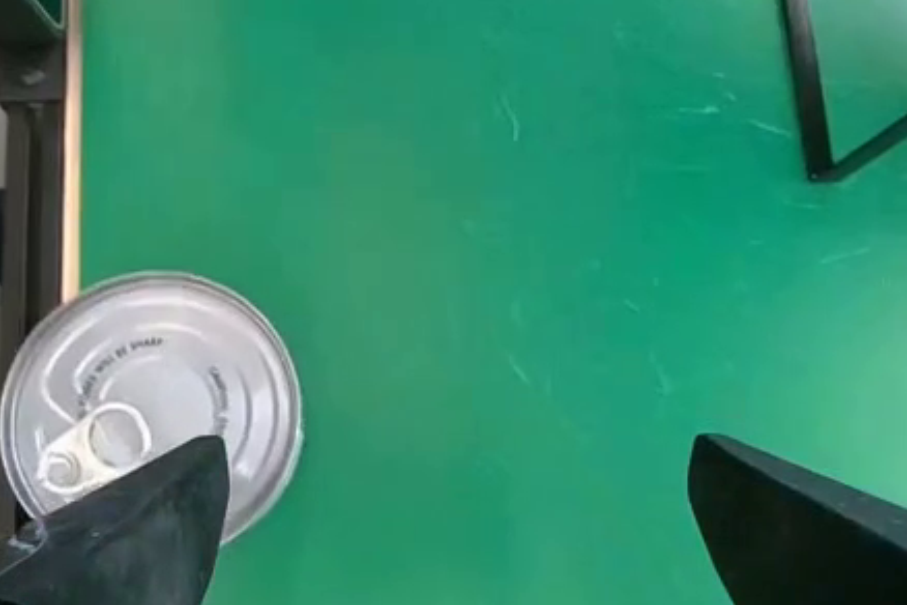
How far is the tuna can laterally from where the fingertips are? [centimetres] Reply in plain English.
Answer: My estimate is 9 centimeters left.
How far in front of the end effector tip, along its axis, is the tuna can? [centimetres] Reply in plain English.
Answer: Roughly 10 centimeters.
